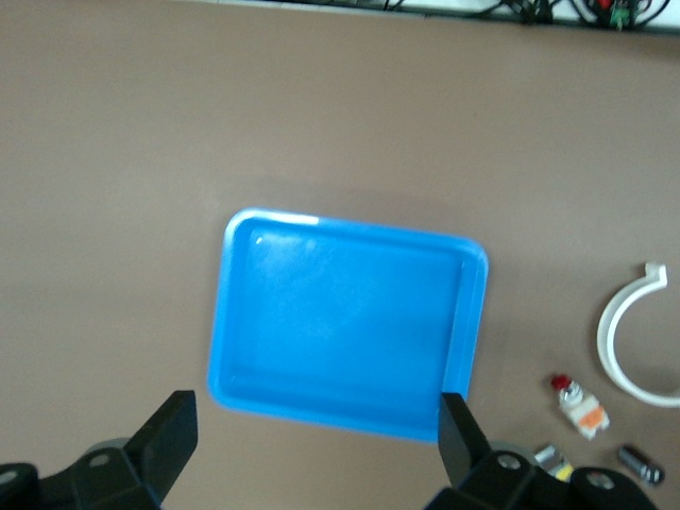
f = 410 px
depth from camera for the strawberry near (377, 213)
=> This photo doesn't show any strawberry.
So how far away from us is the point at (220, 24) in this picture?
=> Roughly 21.2 in.
